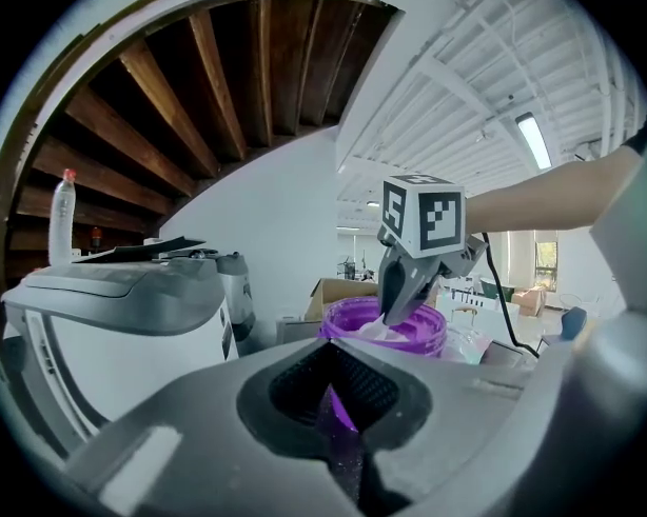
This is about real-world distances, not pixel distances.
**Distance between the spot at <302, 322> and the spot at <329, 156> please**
Taking depth into account, the spot at <302, 322> and the spot at <329, 156> are 5 feet apart.

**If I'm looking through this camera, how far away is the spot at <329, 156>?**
The photo places the spot at <329, 156> at a depth of 5 feet.

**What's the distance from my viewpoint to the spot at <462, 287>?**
Along the camera's viewing axis, the spot at <462, 287> is 8 feet out.

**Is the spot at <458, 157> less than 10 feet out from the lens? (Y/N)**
Y

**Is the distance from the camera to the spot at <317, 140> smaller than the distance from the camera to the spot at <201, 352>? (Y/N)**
N

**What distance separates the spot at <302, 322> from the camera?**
As far as I can tell, the spot at <302, 322> is 2 feet from the camera.

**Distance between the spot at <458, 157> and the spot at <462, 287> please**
The distance of the spot at <458, 157> from the spot at <462, 287> is about 8 feet.

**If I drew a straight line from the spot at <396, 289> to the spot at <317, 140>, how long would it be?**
The segment joining the spot at <396, 289> and the spot at <317, 140> has a length of 6 feet.

